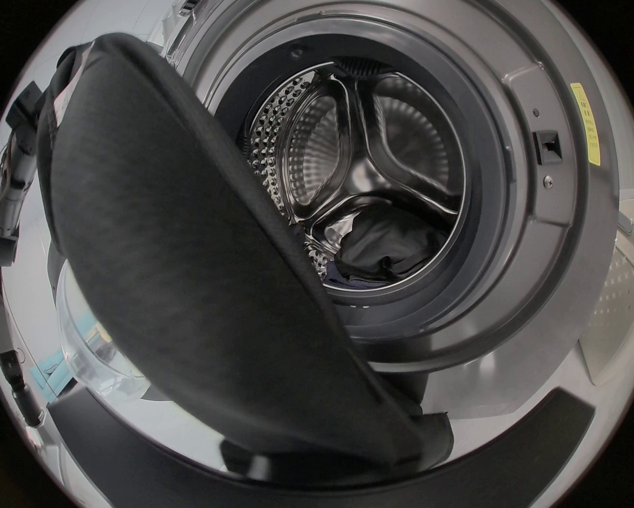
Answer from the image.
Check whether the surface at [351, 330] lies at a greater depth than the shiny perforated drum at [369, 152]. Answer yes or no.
no
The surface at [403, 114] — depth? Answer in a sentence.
Seen from the camera, the surface at [403, 114] lies at a depth of 0.281 m.
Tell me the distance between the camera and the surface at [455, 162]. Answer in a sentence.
From where the picture was taken, the surface at [455, 162] is about 0.275 m away.
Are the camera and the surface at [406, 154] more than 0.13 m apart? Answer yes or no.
yes
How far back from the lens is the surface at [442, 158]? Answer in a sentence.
In camera coordinates, the surface at [442, 158] has a depth of 0.289 m.
